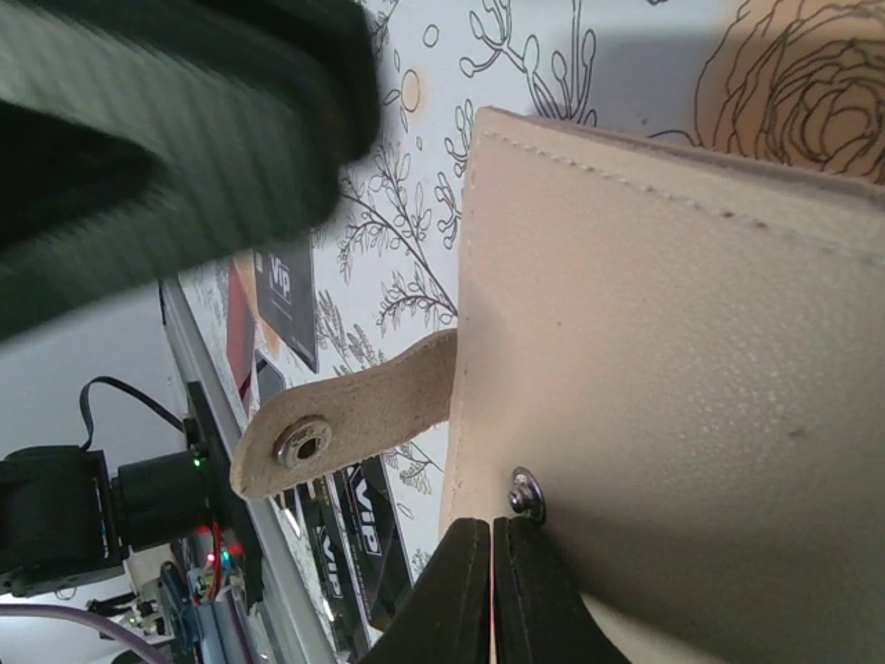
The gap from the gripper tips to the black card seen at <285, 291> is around 17.7 centimetres.
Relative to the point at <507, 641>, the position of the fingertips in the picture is higher.
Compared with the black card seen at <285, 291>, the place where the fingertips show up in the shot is lower.
